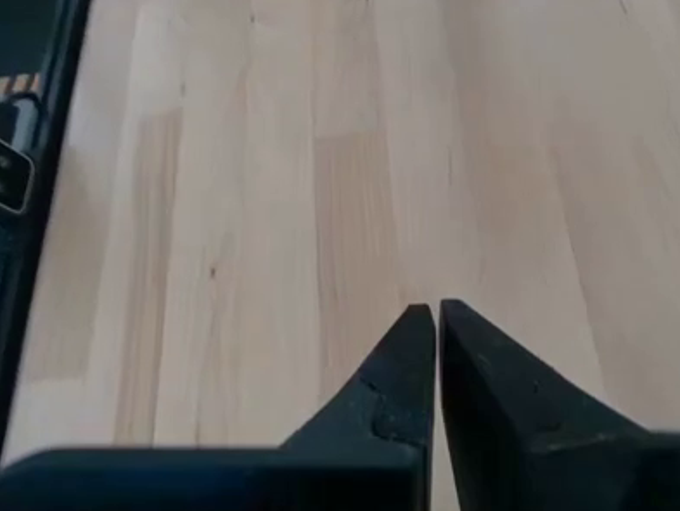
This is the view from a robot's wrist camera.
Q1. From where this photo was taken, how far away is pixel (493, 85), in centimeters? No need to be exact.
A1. roughly 34 cm

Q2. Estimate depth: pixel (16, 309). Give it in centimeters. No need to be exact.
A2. roughly 36 cm

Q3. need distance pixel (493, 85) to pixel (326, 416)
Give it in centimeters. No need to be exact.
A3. roughly 32 cm

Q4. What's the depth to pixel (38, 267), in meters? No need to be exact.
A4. roughly 0.38 m

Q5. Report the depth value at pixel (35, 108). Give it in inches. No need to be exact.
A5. roughly 17 in

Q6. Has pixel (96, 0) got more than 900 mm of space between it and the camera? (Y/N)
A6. N

